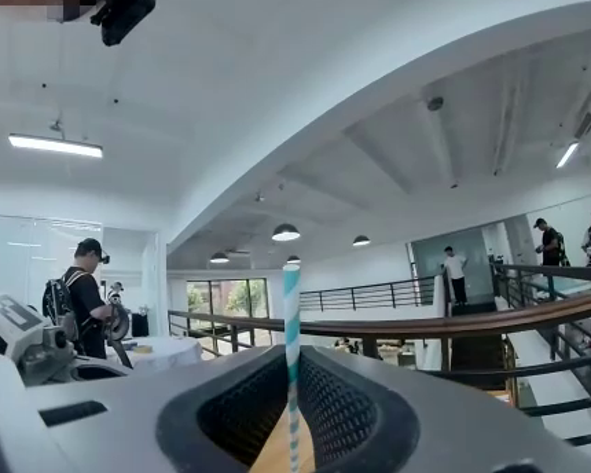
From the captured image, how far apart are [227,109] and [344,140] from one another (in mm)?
2233

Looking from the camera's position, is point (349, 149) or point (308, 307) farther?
point (308, 307)

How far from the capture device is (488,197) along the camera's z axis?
4657 mm

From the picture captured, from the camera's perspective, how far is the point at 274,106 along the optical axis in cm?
161.1

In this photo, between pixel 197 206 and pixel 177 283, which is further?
pixel 177 283

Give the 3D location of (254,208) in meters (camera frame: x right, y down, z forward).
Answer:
(-1.119, -0.784, 5.671)

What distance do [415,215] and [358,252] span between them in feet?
7.651

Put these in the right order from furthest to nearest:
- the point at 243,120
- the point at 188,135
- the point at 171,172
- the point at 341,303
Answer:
the point at 341,303 → the point at 171,172 → the point at 188,135 → the point at 243,120

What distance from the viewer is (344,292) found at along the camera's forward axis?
7237 millimetres

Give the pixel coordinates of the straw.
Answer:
(292, 363)

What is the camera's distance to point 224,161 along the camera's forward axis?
7.004ft

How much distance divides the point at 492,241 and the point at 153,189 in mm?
8774

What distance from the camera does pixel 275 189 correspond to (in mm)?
4965

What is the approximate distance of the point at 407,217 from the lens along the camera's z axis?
241.54 inches

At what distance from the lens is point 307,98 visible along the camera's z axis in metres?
1.322

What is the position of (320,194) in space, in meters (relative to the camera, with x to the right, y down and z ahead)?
(0.675, -1.126, 5.480)

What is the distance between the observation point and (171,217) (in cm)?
354.9

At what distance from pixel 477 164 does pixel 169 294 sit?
9.735 meters
